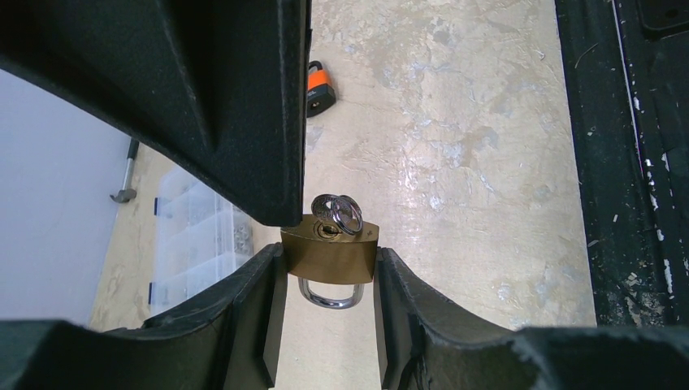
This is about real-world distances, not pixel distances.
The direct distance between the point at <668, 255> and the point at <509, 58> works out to 186 millimeters.
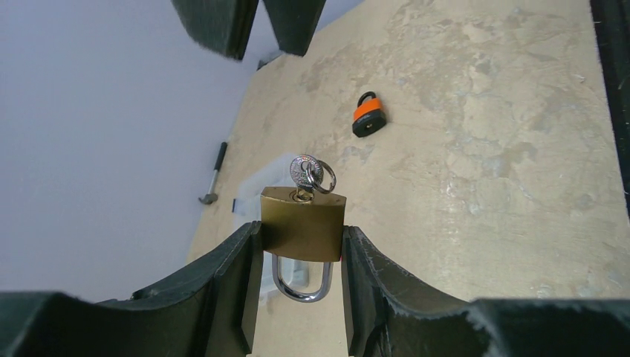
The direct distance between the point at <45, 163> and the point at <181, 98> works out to 292 millimeters.
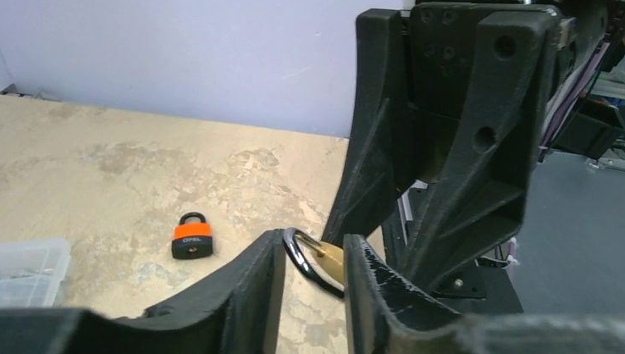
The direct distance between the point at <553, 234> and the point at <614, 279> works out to 94 millimeters.
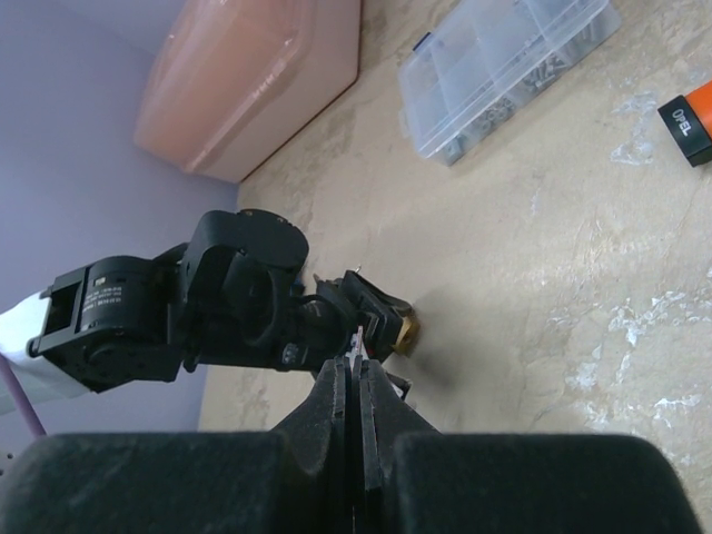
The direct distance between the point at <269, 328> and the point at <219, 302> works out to 40 millimeters.
